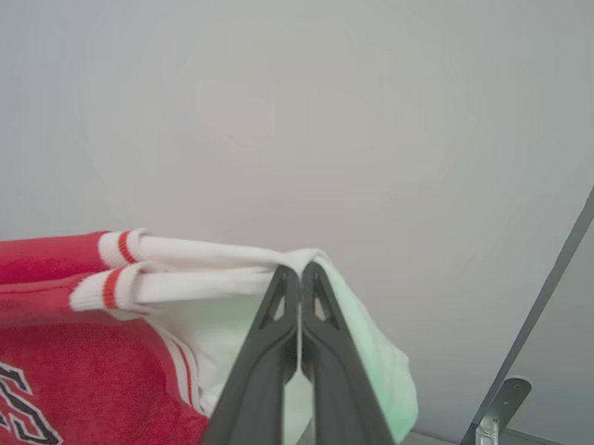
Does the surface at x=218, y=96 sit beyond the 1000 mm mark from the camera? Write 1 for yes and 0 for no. 0
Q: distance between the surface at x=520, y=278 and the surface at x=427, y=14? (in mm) 351
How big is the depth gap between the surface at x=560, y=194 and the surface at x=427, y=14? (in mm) 56
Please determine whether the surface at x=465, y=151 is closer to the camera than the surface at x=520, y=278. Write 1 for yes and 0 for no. 1
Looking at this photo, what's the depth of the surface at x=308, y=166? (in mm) 470
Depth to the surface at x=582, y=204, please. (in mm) 422
